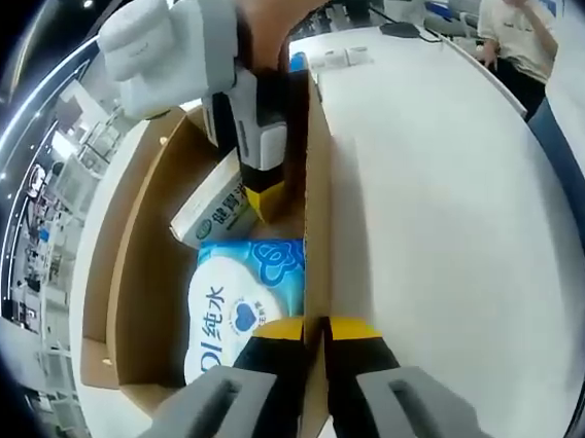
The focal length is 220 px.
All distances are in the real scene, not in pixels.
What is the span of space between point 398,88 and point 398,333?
11.80 inches

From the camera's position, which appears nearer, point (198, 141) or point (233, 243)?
point (233, 243)

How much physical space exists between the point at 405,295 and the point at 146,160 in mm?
389

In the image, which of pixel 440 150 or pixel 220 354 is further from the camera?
pixel 440 150

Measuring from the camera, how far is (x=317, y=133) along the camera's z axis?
0.16 metres

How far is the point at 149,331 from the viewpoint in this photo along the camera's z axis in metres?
0.14

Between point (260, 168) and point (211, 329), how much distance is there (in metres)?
0.11

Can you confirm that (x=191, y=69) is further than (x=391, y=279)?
No

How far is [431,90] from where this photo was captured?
21.9 cm

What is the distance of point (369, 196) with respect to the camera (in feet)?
0.61

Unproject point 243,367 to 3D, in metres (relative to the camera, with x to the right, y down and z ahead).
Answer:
(-0.019, 0.054, 0.064)

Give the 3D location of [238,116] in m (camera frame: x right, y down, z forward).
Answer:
(-0.036, -0.065, 0.126)

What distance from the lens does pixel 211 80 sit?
0.09m

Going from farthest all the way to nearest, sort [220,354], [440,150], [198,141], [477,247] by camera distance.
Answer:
1. [198,141]
2. [440,150]
3. [477,247]
4. [220,354]

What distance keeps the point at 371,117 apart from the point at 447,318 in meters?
0.23

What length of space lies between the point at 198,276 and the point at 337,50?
0.40 m

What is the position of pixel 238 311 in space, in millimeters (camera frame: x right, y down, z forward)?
(-33, 54, 118)

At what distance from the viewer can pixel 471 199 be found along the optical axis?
14.7 cm

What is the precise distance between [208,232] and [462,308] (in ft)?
0.70

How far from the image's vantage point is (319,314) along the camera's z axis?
0.366 ft

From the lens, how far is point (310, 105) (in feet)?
0.47

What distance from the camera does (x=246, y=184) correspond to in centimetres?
16.5

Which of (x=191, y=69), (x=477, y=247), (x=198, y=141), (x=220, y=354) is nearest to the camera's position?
(x=191, y=69)
